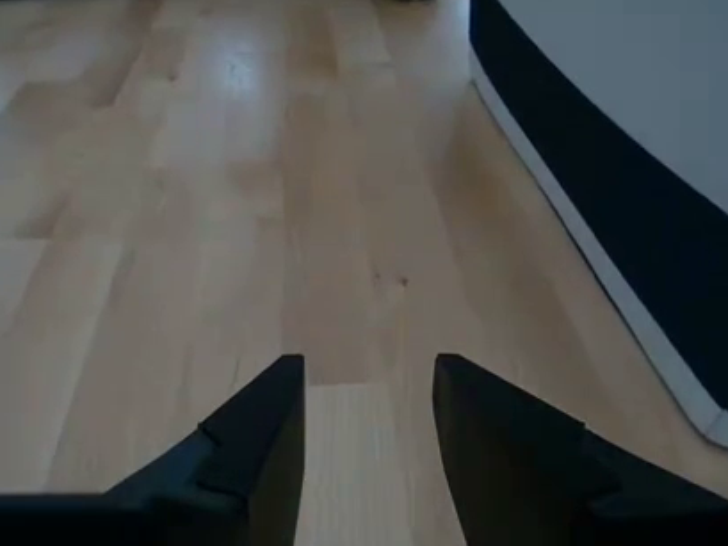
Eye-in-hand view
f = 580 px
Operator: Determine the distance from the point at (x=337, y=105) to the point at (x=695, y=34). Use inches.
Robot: about 10.7 inches
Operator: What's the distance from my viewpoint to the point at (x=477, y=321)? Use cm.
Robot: about 27.4 centimetres
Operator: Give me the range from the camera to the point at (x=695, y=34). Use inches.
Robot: about 7.9 inches
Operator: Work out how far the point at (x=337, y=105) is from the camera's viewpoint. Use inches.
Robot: about 17.2 inches
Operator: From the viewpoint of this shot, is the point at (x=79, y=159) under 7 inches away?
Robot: no
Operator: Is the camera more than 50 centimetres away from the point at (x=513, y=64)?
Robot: no
